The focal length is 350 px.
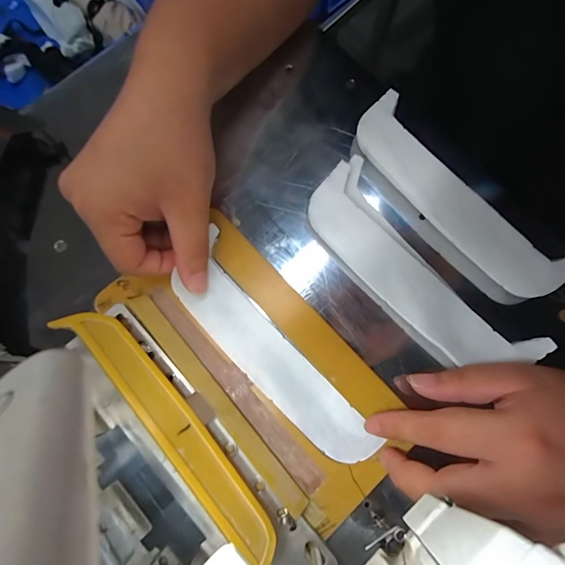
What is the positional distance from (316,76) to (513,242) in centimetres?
21.4

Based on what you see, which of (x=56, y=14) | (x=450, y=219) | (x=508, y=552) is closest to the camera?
(x=508, y=552)

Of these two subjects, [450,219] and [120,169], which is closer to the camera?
[120,169]

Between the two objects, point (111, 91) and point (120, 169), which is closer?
point (120, 169)

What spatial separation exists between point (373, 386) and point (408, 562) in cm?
11.9

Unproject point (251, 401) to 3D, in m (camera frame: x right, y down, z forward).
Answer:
(-0.021, 0.084, 0.239)

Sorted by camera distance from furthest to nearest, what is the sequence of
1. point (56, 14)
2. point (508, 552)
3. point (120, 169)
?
1. point (56, 14)
2. point (120, 169)
3. point (508, 552)

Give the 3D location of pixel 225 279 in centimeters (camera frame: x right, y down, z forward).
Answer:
(-4.2, -0.2, 25.9)

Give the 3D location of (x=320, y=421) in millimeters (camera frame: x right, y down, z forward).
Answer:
(26, 96, 235)

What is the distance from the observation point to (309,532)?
20.7cm

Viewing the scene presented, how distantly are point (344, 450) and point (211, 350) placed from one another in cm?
11.4

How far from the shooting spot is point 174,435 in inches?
7.91

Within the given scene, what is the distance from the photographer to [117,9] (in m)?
0.582

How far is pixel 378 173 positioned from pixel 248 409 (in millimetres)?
209

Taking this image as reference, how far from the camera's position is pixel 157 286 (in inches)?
10.19

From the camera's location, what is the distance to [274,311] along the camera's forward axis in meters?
0.258

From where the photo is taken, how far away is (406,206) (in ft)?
0.937

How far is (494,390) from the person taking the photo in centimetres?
20.8

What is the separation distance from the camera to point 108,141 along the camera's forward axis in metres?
0.192

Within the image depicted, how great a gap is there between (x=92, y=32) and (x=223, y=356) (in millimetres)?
648

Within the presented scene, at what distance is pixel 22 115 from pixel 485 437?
390mm

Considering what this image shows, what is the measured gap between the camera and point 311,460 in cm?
22.8
